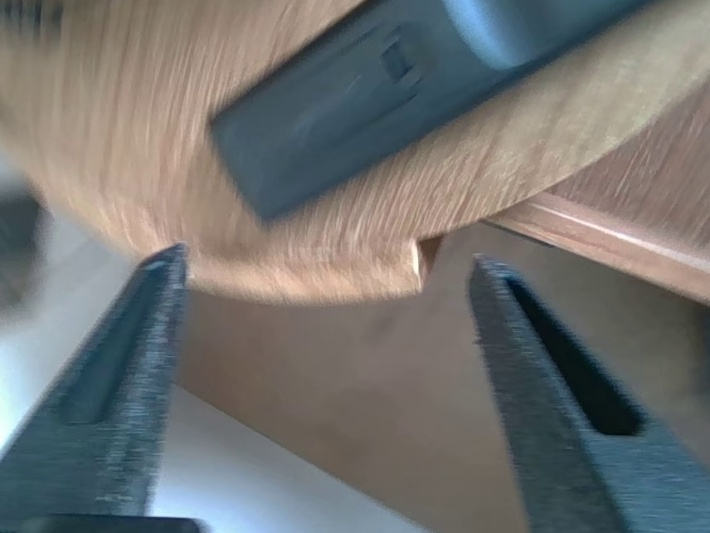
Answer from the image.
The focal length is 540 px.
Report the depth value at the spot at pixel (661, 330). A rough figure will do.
It's 76 centimetres away.
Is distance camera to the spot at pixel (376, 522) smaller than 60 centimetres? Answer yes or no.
No.
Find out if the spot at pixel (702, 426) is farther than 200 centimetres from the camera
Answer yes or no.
No.
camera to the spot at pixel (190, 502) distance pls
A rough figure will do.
The depth is 79 centimetres.
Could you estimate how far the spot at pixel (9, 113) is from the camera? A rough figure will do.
I'd say 25 centimetres.
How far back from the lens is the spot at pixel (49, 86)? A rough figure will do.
Close to 25 centimetres.
